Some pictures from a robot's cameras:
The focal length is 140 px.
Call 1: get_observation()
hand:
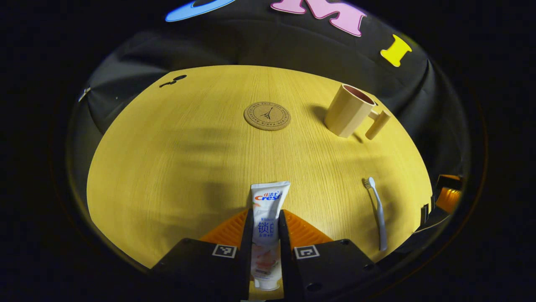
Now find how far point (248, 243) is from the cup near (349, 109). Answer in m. 0.257
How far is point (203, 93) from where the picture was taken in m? 0.279
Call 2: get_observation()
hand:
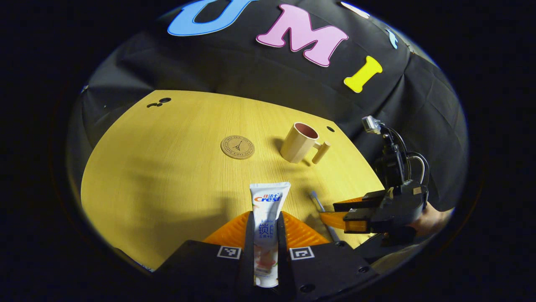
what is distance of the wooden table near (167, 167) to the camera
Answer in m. 0.229
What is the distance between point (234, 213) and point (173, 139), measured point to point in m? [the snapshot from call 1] 0.172
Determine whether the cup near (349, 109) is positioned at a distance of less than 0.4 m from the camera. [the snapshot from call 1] Yes
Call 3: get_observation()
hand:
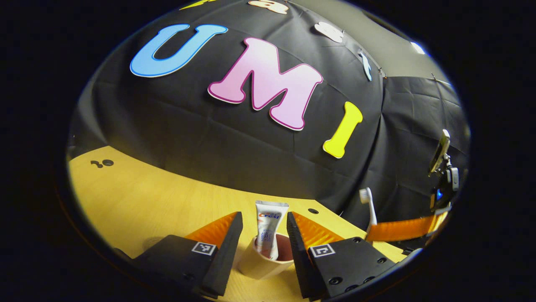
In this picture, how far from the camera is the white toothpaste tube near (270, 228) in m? 0.171
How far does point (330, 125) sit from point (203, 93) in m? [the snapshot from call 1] 0.312
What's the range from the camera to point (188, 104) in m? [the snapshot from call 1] 0.249
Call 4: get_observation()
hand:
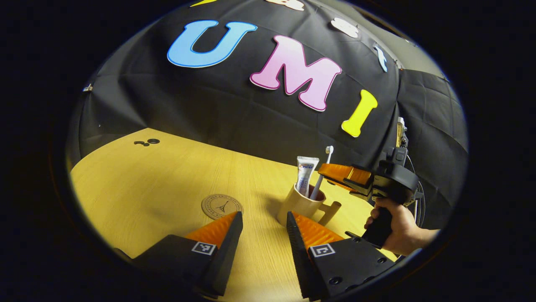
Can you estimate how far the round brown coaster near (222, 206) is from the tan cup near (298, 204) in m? 0.159
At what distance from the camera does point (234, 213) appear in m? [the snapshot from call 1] 0.146
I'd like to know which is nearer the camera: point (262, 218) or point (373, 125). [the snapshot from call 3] point (262, 218)
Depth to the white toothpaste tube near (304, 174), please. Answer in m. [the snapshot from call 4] 0.271
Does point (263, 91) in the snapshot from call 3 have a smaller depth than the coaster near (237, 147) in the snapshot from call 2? No
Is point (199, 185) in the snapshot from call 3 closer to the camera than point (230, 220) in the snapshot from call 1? No
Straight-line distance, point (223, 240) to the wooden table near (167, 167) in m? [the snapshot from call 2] 0.240
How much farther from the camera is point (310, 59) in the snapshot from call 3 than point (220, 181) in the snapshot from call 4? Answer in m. 0.056
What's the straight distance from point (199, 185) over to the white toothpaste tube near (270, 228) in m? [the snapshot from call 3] 0.355
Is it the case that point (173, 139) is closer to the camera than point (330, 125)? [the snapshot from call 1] Yes
